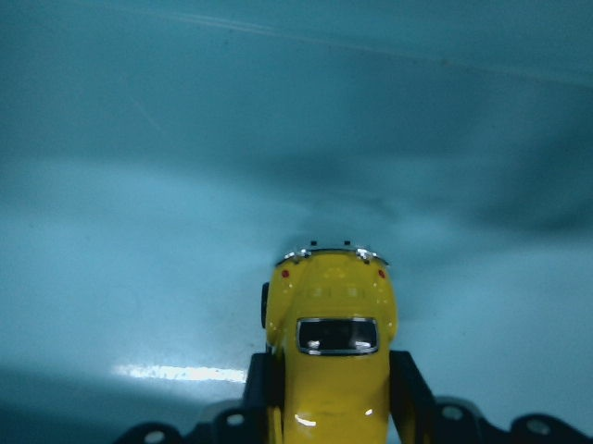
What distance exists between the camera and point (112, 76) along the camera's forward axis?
157 mm

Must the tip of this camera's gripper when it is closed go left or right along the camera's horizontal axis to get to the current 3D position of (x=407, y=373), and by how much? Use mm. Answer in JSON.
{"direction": "right", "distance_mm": 21}

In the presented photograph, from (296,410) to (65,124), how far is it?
13.4 cm

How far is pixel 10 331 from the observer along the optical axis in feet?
0.634

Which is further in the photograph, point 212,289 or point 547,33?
point 212,289

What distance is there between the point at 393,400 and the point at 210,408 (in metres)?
0.056

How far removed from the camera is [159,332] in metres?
0.188

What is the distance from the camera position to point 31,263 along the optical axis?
0.602ft

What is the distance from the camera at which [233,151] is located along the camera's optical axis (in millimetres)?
164

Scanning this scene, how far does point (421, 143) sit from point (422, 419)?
0.311 feet

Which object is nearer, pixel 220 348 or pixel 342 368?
pixel 342 368

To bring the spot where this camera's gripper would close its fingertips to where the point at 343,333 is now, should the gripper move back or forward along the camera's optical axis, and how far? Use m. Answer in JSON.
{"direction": "back", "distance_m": 0.028}

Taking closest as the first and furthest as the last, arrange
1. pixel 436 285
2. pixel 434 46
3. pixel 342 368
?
1. pixel 342 368
2. pixel 434 46
3. pixel 436 285

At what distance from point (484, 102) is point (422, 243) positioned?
0.057 metres

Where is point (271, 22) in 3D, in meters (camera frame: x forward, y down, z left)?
(0.150, -0.070, 0.009)

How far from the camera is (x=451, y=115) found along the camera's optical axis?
0.512ft

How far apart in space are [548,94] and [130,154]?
15.6 centimetres

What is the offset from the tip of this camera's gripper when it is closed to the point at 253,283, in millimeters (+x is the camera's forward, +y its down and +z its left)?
(19, -32, 30)

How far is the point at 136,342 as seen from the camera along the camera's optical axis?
190 millimetres

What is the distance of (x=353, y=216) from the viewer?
169mm

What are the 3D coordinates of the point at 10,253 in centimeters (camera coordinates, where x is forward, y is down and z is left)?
(18.3, 1.4, 12.3)

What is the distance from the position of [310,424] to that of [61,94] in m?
0.145

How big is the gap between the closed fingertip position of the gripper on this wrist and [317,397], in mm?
35

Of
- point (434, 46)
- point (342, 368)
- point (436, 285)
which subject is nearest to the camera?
point (342, 368)

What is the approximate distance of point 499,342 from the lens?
0.589ft

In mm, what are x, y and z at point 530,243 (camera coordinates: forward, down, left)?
(168, 8, -90)
